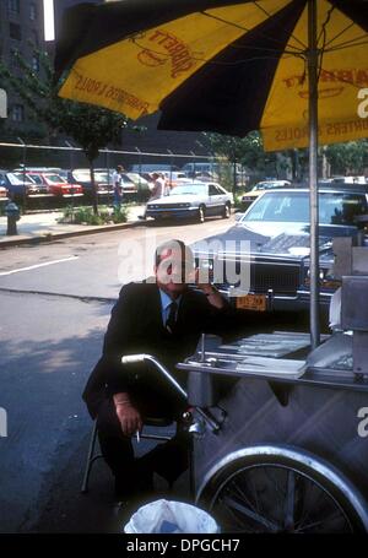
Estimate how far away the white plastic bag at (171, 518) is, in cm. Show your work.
Edge pixels: (123, 527), (219, 526)
Real size ~ 36.1 cm
Apparent size = sqrt((219 - 123)**2 + (527 - 526)**2) = 96 px
Focal length ~ 670 px
Distance = focal length * real size / apparent size = 670 * 36.1 / 96 = 251.9 cm
